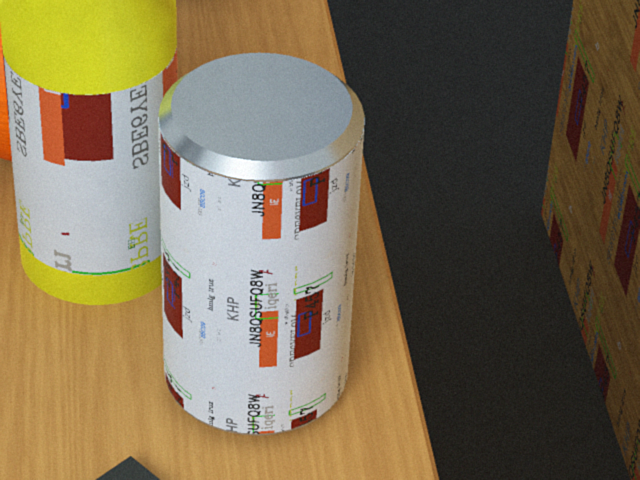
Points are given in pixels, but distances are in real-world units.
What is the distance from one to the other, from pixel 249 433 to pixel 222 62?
0.130 metres

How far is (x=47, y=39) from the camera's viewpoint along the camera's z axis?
0.626m

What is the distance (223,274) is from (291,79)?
0.220 ft

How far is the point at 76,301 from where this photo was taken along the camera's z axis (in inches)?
27.55

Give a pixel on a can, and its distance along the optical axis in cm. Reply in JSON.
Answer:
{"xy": [258, 240], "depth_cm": 58.9}

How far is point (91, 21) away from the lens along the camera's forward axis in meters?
0.624

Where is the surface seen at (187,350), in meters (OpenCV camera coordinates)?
(-0.045, 0.038, 0.633)

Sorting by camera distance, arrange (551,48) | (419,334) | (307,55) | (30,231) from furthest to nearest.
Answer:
(551,48) > (419,334) > (307,55) > (30,231)

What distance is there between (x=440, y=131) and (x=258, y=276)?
54.58 inches

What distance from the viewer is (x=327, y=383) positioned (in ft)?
2.121

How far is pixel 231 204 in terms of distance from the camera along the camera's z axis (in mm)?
580

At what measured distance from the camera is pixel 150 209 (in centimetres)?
68.1

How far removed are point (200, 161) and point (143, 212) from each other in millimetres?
107

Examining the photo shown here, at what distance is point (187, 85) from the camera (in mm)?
601

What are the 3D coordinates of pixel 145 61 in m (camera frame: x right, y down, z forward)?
(-0.060, -0.061, 0.638)

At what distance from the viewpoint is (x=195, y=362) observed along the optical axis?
633 mm

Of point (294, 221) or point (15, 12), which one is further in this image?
point (15, 12)

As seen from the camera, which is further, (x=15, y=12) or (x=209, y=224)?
(x=15, y=12)
